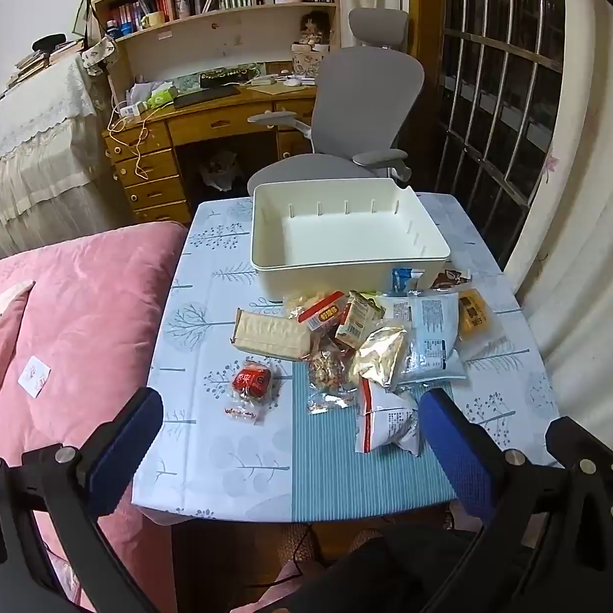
the beige cracker pack est. width:
6 centimeters.
depth order the grey office chair vs the beige cracker pack - farther:
The grey office chair.
the empty white bin z-depth:
60 centimeters.
nearer of the white packet at (389,422) and the gold packet at (381,353):
The white packet.
greater camera distance (the red round snack, the wooden desk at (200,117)):
The wooden desk.
length of the beige cracker pack:
11 centimeters.
